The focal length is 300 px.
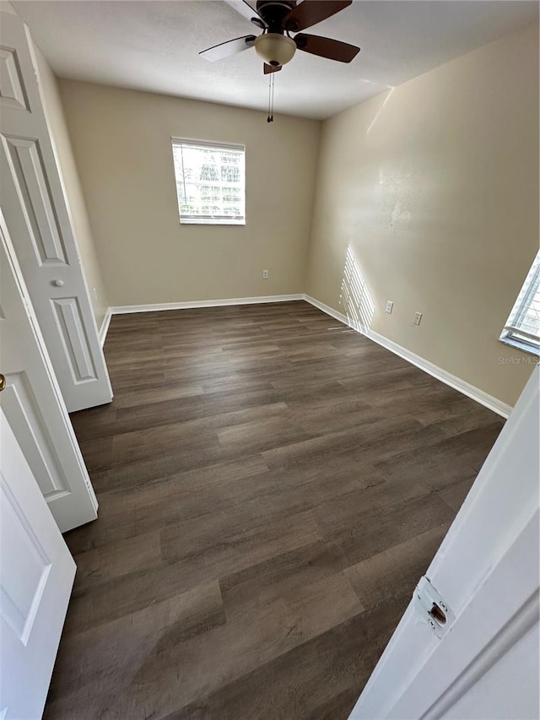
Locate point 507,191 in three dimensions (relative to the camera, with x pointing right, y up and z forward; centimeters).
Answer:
(170, 121, 214)

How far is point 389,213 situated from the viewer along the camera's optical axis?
10.3 feet

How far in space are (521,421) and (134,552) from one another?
154 centimetres

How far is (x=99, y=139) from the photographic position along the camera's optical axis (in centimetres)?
322

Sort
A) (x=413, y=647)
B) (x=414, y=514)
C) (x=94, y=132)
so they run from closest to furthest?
(x=413, y=647)
(x=414, y=514)
(x=94, y=132)

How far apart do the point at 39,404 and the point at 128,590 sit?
31.8 inches

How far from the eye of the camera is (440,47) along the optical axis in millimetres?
2158

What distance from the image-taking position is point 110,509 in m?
1.49

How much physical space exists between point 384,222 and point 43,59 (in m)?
3.33

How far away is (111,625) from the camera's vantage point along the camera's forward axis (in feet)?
3.56

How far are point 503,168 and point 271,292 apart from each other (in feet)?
10.1

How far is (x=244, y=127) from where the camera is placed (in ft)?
12.1

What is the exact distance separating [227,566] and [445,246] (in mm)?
2886

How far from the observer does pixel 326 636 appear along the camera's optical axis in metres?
1.09

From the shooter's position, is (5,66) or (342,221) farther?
(342,221)

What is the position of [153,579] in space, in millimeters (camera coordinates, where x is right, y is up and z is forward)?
(-479, -898, 1226)

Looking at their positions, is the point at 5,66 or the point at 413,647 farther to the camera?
the point at 5,66

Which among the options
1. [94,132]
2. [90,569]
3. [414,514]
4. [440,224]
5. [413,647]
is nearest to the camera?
[413,647]

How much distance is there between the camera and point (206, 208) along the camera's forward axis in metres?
3.93

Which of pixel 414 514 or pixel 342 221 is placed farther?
pixel 342 221

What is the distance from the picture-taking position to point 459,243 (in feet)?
8.25

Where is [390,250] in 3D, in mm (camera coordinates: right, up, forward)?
(1284, 1171, 3195)

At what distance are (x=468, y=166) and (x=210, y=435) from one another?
2.84m
